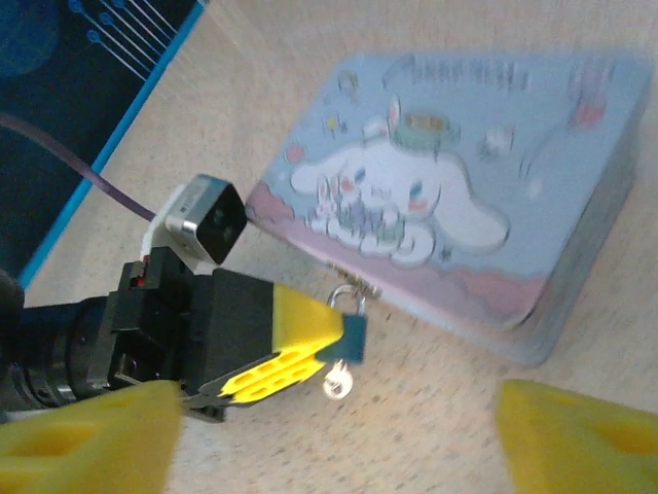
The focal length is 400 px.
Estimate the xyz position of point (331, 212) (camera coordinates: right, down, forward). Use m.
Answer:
(0.001, -0.020, 0.208)

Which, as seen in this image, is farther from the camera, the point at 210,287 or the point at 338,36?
the point at 338,36

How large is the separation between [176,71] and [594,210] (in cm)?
64.3

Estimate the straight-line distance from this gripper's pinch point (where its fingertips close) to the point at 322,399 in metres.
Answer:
0.166

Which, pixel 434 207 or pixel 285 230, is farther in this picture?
pixel 285 230

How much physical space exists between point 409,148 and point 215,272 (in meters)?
0.114

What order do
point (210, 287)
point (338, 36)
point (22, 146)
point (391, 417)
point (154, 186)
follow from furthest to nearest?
1. point (22, 146)
2. point (154, 186)
3. point (338, 36)
4. point (391, 417)
5. point (210, 287)

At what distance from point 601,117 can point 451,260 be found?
7.9cm

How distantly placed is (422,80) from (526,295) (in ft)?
0.430

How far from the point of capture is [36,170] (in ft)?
2.031

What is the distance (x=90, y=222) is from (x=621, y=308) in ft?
1.942

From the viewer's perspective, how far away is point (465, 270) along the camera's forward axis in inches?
6.14

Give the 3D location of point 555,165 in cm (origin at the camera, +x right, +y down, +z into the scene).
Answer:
(8.7, -3.3, 15.4)

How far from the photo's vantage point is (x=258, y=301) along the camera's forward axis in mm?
192

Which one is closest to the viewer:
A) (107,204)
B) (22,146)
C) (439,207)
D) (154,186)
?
(439,207)

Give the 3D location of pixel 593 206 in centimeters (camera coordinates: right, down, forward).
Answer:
(10.1, -1.7, 15.3)

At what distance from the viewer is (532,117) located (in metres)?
0.169

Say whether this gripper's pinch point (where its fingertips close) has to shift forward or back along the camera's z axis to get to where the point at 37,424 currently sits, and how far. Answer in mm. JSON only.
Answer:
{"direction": "back", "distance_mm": 21}

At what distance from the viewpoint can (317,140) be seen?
0.786 ft

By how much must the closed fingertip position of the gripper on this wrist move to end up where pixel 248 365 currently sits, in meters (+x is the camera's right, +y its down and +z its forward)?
(-0.038, 0.016, 0.085)

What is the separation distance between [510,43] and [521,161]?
0.183 metres

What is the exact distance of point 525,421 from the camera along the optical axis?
82mm

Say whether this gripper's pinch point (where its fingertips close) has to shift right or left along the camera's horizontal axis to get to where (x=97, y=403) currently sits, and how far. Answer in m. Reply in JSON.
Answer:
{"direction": "left", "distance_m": 0.048}

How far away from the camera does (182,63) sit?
0.631m

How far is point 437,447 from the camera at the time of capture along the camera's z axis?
0.203 meters

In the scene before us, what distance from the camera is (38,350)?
0.198 m
